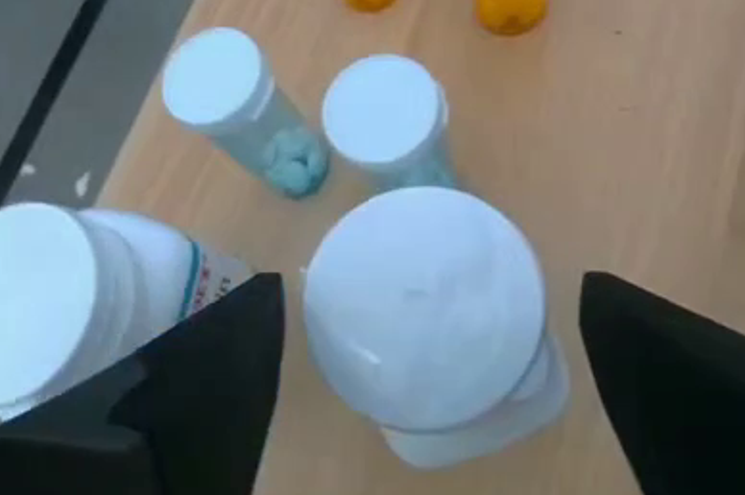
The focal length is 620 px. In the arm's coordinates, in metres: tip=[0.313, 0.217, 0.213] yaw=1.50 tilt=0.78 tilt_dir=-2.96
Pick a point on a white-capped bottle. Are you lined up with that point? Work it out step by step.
White-capped bottle: at (427, 325)
Spot straight below the gripper: (431, 302)
Offset right in the image ~ 0.003 m
Offset up in the image ~ -0.008 m
Image right, in the arm's axes = (cos(yaw), sin(yaw)) = (cos(1.50), sin(1.50)) = (0.071, 0.997)
Image up, in the arm's axes = (-sin(yaw), cos(yaw)) = (-0.997, 0.071)
Move = offset right * image right + offset up * image up = 0.003 * (0.071, 0.997) + (-0.008) * (-0.997, 0.071) = (0.008, 0.002) m
Target = tip + move = (0.313, 0.217) + (0.008, 0.002) = (0.321, 0.219) m
Distance to move = sqrt(0.008**2 + 0.002**2) = 0.008 m
Lined up (within 0.02 m)? 0.008 < 0.02, so yes
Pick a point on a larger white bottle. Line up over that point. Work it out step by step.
Larger white bottle: at (45, 304)
Spot straight below the gripper: (431, 302)
Offset right in the image ~ -0.069 m
Offset up in the image ~ 0.000 m
Image right, in the arm's axes = (cos(yaw), sin(yaw)) = (cos(1.50), sin(1.50)) = (0.071, 0.997)
Image up, in the arm's axes = (-sin(yaw), cos(yaw)) = (-0.997, 0.071)
Move = offset right * image right + offset up * image up = -0.069 * (0.071, 0.997) + 0.000 * (-0.997, 0.071) = (-0.005, -0.069) m
Target = tip + move = (0.313, 0.217) + (-0.005, -0.069) = (0.308, 0.148) m
Distance to move = sqrt((-0.005)**2 + (-0.069)**2) = 0.069 m
Already lined up (within 0.02 m)? 0.069 >= 0.02, so no
